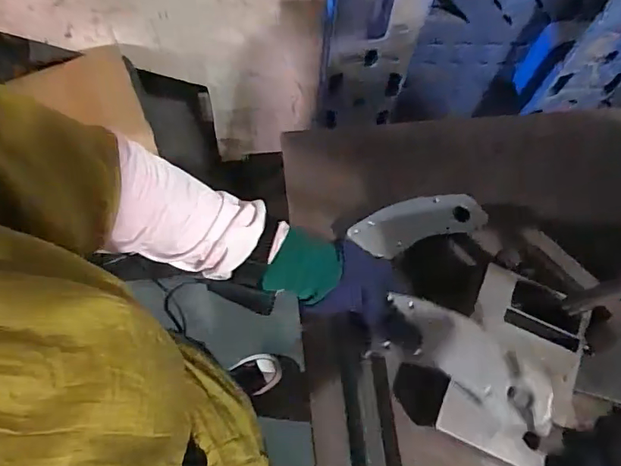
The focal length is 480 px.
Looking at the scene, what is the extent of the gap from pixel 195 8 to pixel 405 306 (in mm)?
717

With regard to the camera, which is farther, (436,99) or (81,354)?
(436,99)

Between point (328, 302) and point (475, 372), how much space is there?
0.494ft

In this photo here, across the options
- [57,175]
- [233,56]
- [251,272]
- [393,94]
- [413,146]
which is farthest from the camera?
[233,56]

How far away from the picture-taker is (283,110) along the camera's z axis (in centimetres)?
122.0

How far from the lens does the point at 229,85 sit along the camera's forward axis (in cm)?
111.4

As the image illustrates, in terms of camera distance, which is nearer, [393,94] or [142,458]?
[142,458]

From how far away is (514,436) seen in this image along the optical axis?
0.445m

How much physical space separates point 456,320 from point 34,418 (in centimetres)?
35.9

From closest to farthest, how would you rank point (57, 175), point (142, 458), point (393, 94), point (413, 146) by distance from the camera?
point (142, 458), point (57, 175), point (413, 146), point (393, 94)

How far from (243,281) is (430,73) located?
2.486 ft

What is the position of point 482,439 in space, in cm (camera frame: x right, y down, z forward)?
(16.3, 19.5, 45.3)

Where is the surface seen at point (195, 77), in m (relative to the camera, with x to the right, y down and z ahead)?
(-0.256, -0.346, 1.075)

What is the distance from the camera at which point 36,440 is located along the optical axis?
0.663 feet

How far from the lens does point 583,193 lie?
27.52 inches

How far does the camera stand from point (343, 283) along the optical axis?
457mm

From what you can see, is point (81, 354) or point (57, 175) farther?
point (57, 175)

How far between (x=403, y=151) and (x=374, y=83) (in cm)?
19.5

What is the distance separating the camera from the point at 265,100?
117.8cm

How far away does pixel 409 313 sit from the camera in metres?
0.461

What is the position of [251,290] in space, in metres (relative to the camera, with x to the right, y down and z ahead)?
(-0.060, 0.058, 0.488)

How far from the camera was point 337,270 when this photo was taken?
1.508 ft

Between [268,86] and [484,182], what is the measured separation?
59.2 cm
